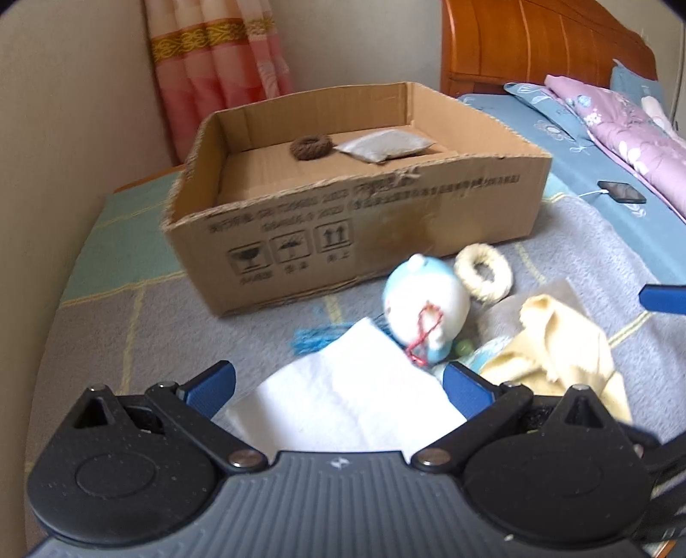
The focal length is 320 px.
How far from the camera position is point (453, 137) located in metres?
0.291

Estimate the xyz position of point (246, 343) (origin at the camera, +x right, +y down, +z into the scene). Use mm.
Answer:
(-55, 33, 185)

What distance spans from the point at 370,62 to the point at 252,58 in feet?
1.886

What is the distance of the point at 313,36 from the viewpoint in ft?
2.811

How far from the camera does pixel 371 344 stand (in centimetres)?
16.5

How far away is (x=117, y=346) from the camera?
0.612ft

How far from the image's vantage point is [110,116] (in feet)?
1.192

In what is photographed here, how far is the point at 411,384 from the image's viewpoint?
0.488ft

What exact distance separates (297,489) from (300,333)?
13.7 centimetres

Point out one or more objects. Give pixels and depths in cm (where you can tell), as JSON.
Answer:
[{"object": "flat grey pouch", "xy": [383, 146], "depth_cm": 28.4}, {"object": "brown knitted ring", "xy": [311, 147]}]

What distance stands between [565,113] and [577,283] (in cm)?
91.2

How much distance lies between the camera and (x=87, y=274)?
0.243 m

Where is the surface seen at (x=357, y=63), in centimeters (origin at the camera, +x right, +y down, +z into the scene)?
(7.1, -82.2, 96.4)

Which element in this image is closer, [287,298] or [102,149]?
[287,298]

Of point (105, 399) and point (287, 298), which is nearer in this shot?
point (105, 399)

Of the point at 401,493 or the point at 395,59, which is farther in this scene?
the point at 395,59

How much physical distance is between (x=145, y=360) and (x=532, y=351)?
0.224 m

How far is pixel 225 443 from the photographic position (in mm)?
65
